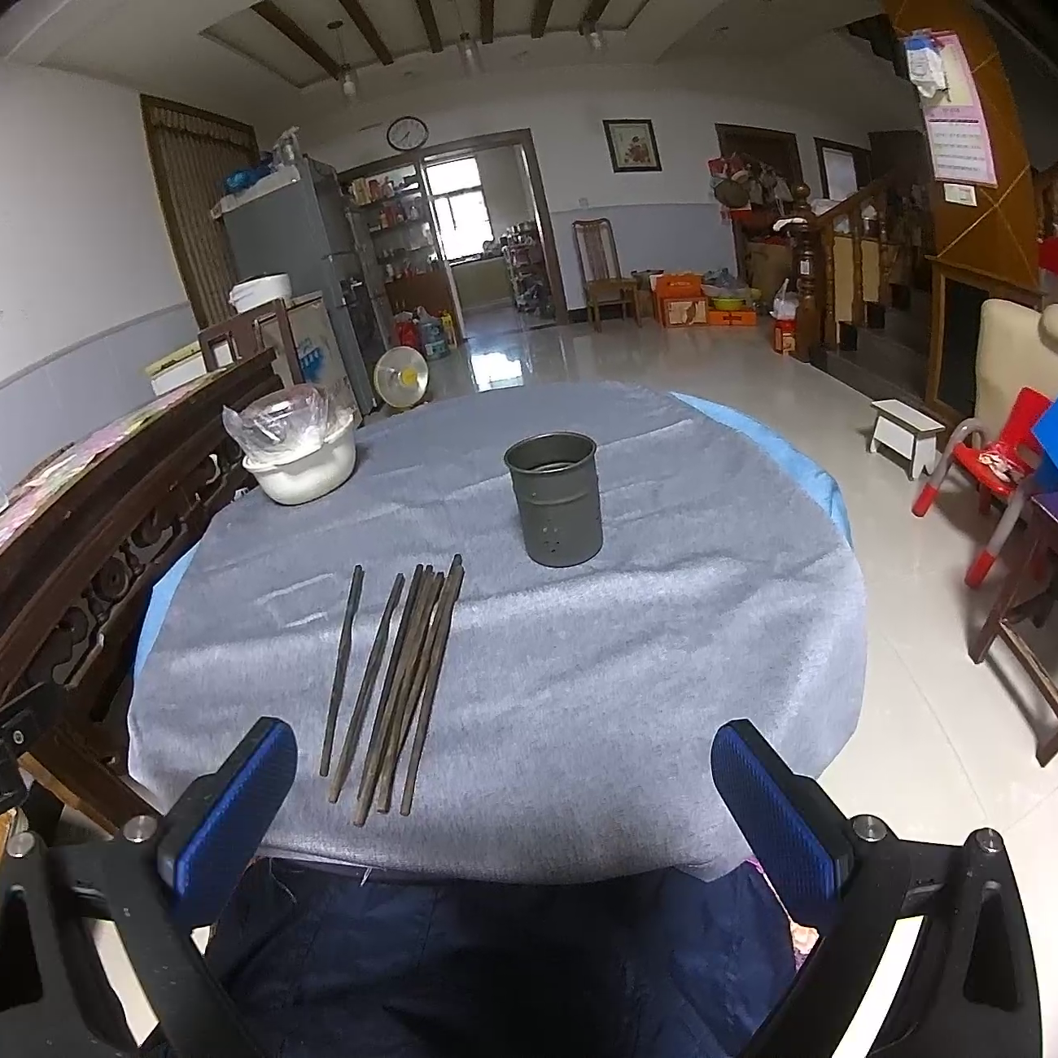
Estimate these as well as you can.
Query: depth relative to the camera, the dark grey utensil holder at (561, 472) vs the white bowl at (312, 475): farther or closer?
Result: Closer.
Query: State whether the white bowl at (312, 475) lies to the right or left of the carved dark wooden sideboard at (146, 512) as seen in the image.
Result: Right.
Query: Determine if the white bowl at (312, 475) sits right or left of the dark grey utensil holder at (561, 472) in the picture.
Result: Left.
